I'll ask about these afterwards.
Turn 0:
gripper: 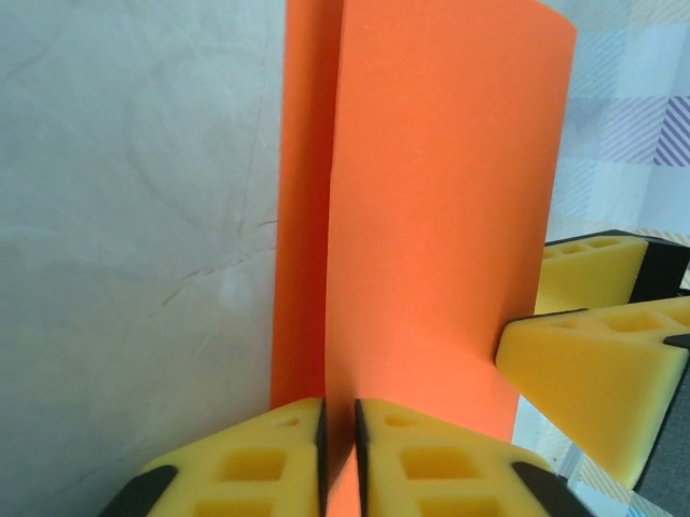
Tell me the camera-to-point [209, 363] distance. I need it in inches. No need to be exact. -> 3 inches
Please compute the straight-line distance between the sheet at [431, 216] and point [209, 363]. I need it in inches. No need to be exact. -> 2 inches
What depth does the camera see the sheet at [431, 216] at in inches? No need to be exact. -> 4 inches
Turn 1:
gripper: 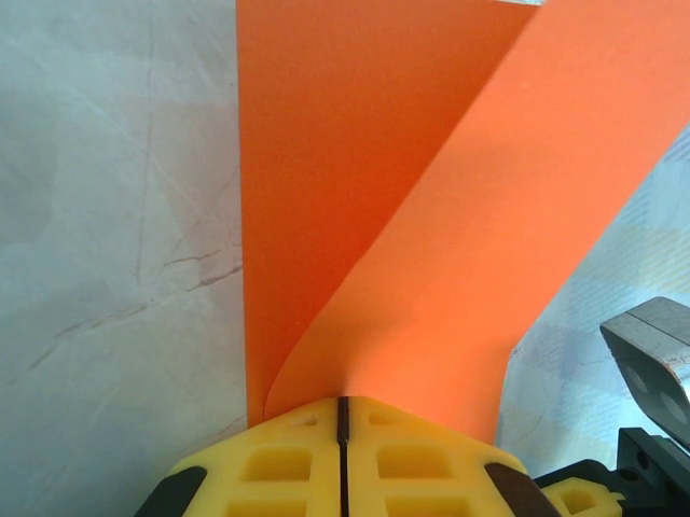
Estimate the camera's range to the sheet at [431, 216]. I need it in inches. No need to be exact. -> 4 inches
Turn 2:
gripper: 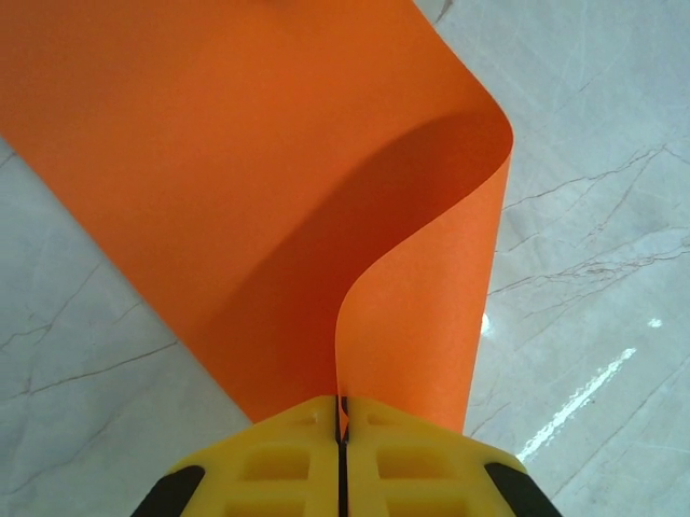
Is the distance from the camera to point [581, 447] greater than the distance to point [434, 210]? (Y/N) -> Y
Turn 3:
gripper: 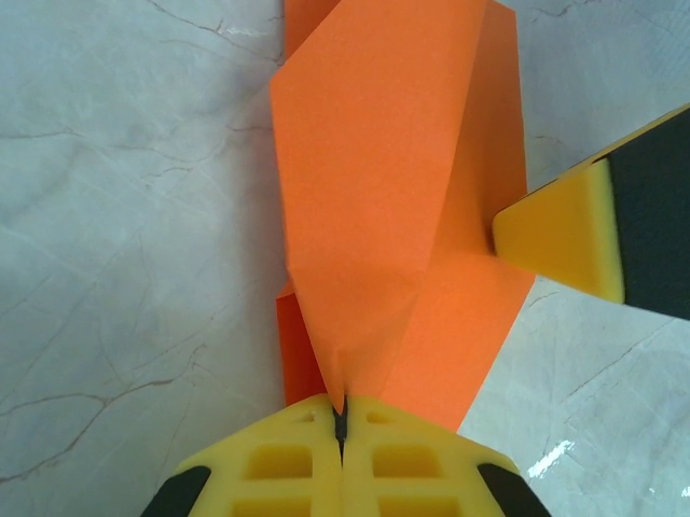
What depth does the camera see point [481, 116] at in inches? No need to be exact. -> 5 inches
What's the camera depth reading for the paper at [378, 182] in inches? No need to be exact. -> 4 inches
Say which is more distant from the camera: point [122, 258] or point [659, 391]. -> Point [659, 391]
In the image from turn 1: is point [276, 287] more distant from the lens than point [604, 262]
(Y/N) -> N
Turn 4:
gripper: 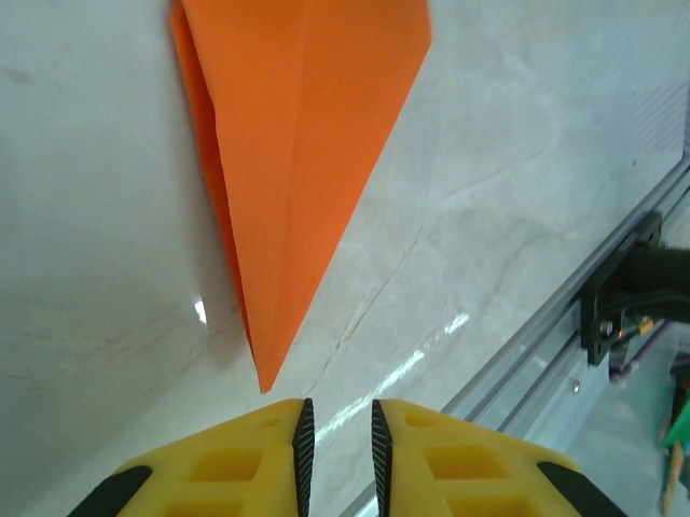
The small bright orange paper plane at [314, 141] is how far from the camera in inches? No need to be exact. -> 5 inches
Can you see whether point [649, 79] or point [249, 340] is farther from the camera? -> Point [649, 79]
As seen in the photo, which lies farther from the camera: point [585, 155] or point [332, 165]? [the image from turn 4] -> Point [585, 155]
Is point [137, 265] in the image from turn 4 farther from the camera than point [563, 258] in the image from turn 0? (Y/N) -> N
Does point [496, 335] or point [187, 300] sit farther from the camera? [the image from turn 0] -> Point [496, 335]
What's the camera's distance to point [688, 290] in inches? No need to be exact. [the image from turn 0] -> 6 inches
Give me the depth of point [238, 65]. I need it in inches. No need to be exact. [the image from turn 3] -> 4 inches
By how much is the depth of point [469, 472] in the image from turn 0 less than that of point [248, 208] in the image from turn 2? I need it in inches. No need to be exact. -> 1 inch
